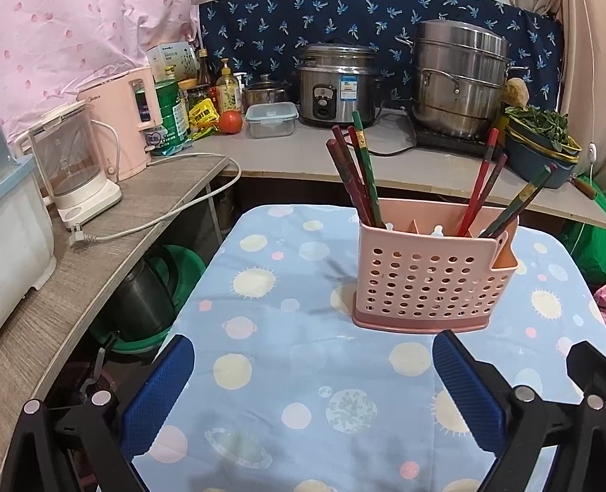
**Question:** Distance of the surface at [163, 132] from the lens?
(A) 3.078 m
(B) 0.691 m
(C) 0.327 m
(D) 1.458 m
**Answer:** B

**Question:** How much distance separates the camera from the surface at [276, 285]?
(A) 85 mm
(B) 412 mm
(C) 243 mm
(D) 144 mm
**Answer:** B

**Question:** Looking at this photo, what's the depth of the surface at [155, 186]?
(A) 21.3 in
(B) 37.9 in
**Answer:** A

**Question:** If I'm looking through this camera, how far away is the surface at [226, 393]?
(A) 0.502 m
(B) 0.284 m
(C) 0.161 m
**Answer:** B

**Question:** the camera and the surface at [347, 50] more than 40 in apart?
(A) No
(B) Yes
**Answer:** A

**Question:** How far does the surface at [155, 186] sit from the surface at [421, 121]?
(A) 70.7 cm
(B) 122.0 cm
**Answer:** A

